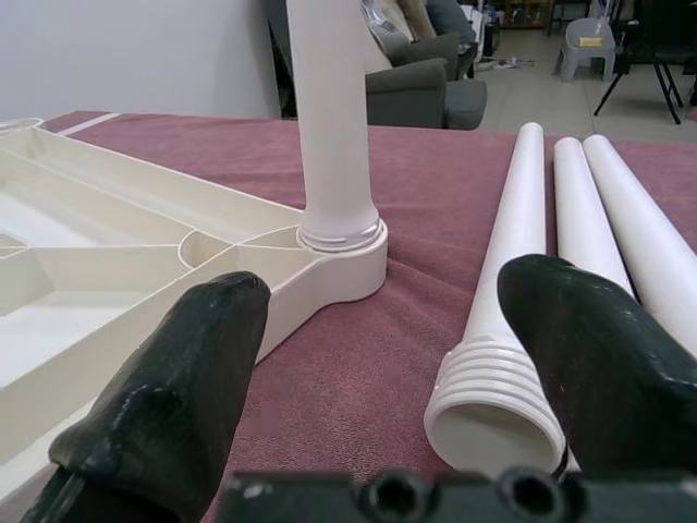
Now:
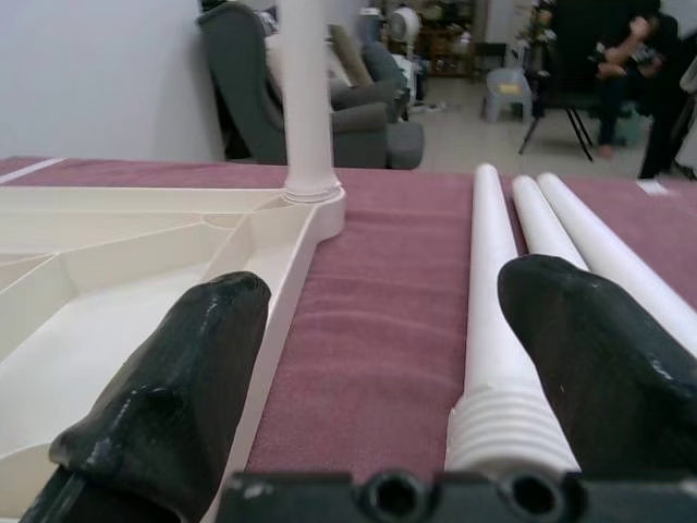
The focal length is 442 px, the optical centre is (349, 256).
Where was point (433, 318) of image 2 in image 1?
[444, 280]
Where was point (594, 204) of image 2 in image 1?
[648, 170]
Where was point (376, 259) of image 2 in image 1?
[398, 219]
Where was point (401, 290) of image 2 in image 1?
[417, 250]
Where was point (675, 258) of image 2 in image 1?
out of view
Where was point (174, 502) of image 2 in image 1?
on the gripper
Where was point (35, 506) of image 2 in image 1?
on the gripper
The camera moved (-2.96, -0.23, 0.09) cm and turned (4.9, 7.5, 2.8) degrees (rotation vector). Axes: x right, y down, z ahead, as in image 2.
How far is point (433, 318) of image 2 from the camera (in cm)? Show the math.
Same point in image 1: (444, 280)
Lens distortion: small
With the camera's turn undone = (444, 280) rotated by (-4.9, -7.5, -2.8) degrees = (387, 314)
Disparity in x = 387 − 433 = -46 px
Pixels from centre = 387 − 349 = 38 px
Depth = (focal length × move right − pixels from centre × move ahead) / disparity = (442 × (-2.96) − 38 × 0.09) / (-46) = (-1308.32 − 3.42) / (-46) = -1311.74 / (-46) = 28.5 cm
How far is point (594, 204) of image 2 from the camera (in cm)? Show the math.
Same point in image 1: (648, 170)
Lens distortion: small
With the camera's turn undone = (648, 170) rotated by (-4.9, -7.5, -2.8) degrees = (564, 202)
Disparity in x = 564 − 594 = -30 px
Pixels from centre = 564 − 349 = 215 px
Depth = (focal length × move right − pixels from centre × move ahead) / disparity = (442 × (-2.96) − 215 × 0.09) / (-30) = (-1308.32 − 19.35) / (-30) = -1327.67 / (-30) = 44.3 cm
